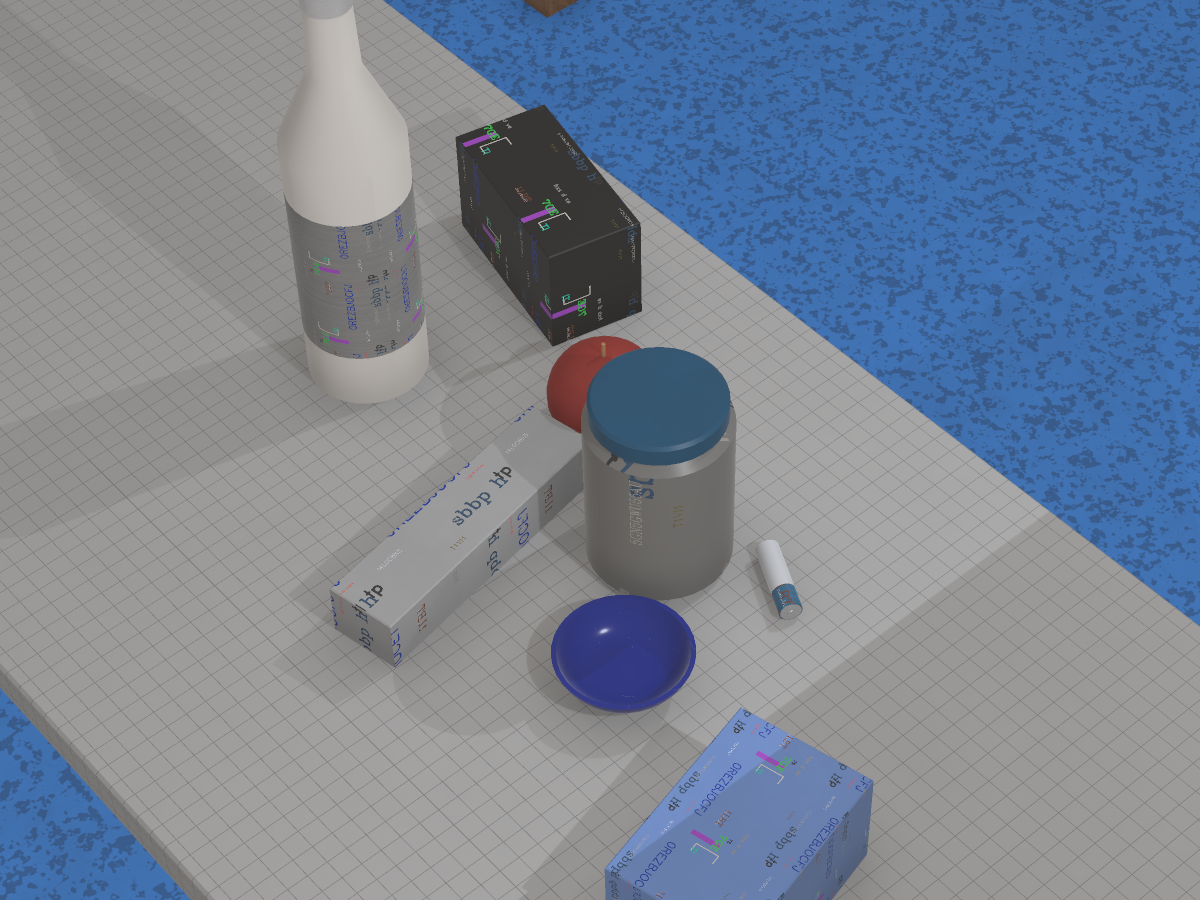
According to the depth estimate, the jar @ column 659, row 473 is 5 feet from the camera.
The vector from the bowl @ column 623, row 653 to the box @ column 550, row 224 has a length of 1 foot.
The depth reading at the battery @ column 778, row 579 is 5 feet.
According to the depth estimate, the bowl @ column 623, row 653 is 5 feet from the camera.
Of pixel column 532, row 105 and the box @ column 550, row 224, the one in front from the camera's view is the box @ column 550, row 224.
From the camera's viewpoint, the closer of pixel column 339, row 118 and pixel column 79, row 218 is pixel column 339, row 118.
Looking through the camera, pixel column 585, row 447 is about 5 feet away.
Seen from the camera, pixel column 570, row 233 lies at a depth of 6 feet.
